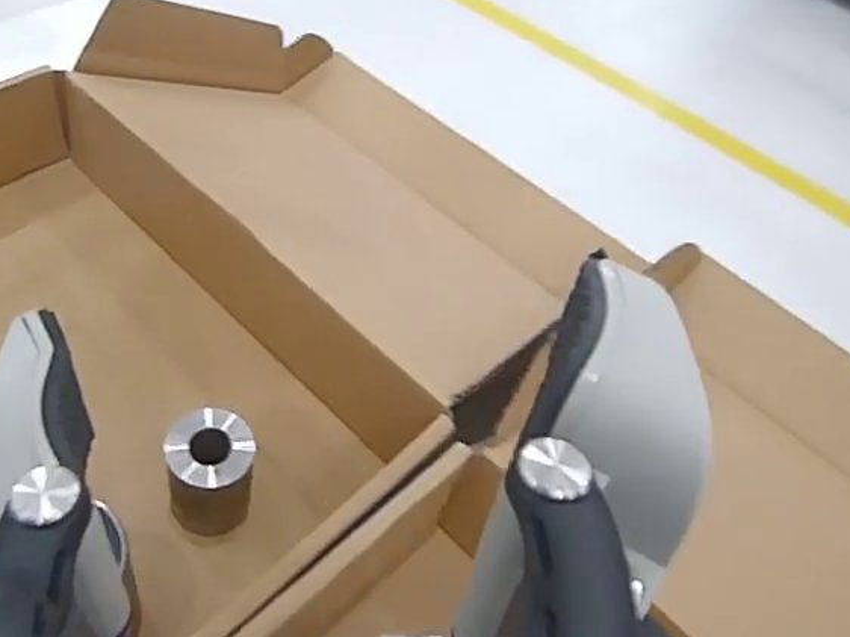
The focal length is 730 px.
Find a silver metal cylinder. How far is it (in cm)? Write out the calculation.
Pixel: (206, 448)
Edge pixels: (167, 471), (253, 471)
Size in pixels = 253 - 167 = 86 px
Physical size: about 3.6 cm
Depth = focal length * physical size / size in pixels = 730 * 3.6 / 86 = 30.6 cm
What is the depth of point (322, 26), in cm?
181.4
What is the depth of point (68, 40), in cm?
57.7
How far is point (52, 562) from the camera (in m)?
0.082
